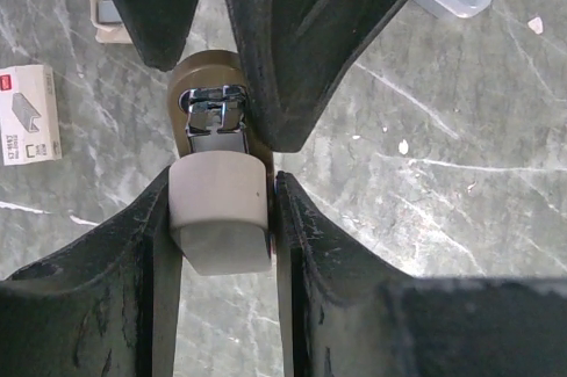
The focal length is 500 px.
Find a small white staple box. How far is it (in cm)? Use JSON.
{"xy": [24, 81], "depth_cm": 27.5}
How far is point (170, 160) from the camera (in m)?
0.297
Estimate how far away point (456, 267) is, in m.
0.297
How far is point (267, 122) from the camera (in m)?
0.124
